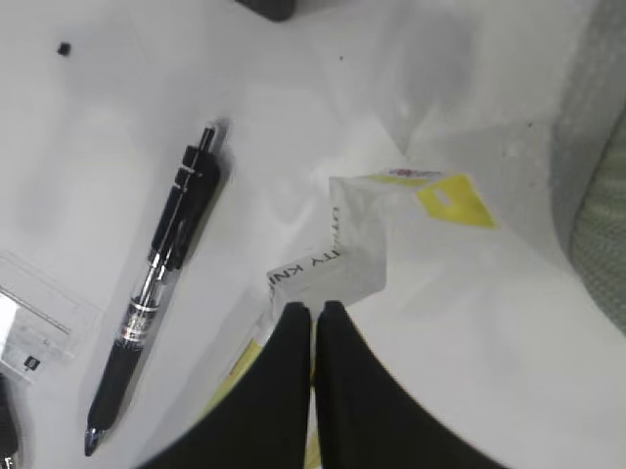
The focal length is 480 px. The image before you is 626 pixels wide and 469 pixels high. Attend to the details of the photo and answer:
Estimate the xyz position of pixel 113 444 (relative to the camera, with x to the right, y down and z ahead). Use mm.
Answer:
(-89, 101, 214)

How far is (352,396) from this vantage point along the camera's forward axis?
0.252 ft

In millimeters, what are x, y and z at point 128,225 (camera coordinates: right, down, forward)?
(-76, 4, 196)

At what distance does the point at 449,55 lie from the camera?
0.631 ft

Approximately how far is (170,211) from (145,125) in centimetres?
3.5

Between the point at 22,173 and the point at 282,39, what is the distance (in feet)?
0.373

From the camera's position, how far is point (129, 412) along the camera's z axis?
8.34 inches

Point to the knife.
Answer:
(239,376)

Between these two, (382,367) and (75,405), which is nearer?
(382,367)

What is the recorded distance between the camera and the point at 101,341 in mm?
205

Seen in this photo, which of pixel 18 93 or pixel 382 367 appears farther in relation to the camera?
pixel 18 93

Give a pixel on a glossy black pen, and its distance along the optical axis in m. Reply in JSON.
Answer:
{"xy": [161, 292], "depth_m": 0.198}

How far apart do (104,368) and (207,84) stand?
128mm

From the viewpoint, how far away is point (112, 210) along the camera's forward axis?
19.4 centimetres

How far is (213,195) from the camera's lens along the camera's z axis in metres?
0.196

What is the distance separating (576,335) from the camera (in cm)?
22.1

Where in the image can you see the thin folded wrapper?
(333, 253)

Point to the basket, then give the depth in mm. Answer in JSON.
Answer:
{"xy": [596, 196], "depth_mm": 199}

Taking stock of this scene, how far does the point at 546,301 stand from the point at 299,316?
0.155m

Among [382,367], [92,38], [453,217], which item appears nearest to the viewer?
[382,367]

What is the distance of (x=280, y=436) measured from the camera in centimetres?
6.6
